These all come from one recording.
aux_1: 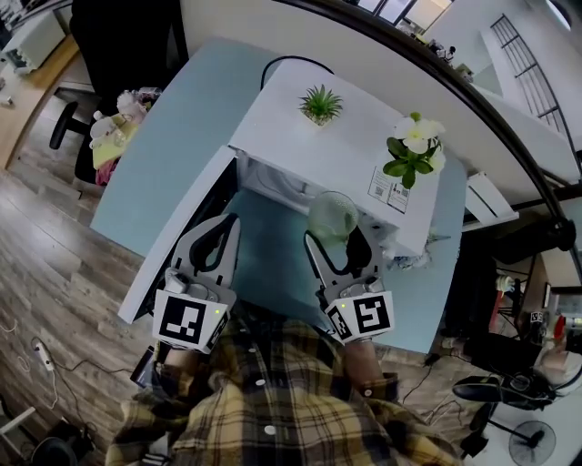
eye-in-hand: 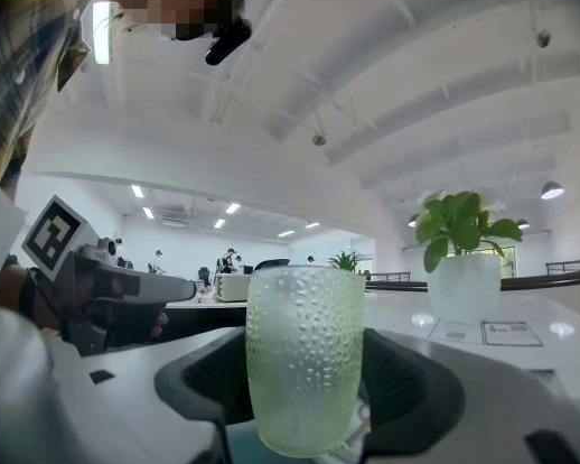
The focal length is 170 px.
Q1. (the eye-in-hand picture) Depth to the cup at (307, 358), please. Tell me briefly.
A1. 0.05 m or so.

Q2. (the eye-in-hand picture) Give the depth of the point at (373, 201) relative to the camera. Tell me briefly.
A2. Roughly 4.78 m from the viewpoint.

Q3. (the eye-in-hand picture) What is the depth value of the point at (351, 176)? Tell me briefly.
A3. Depth: 4.12 m.

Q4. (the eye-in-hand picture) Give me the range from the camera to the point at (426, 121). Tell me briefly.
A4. Estimated at 2.17 m.

